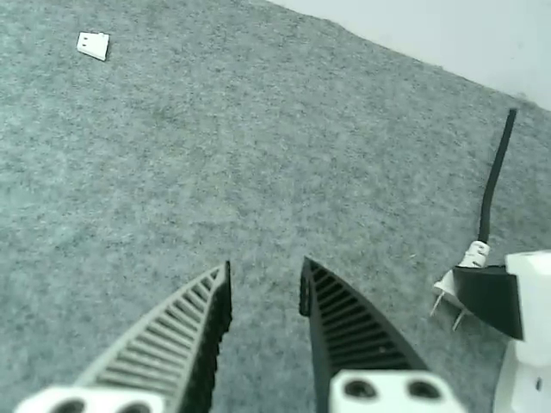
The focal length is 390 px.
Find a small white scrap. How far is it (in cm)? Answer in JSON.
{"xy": [94, 46], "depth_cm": 21.7}
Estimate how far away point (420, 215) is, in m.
0.222
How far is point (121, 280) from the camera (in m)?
0.179
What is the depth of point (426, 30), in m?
0.268
